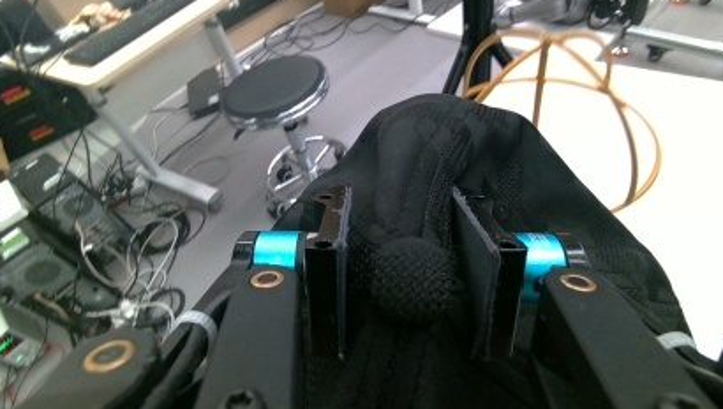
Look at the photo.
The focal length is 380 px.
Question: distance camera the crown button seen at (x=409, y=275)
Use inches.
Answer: 3.5

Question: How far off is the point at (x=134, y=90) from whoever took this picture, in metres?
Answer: 1.456

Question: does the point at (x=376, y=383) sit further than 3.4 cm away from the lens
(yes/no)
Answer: Yes

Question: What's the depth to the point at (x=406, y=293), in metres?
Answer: 0.086

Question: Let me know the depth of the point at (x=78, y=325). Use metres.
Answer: 1.141

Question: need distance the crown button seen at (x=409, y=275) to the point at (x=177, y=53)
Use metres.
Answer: 1.761

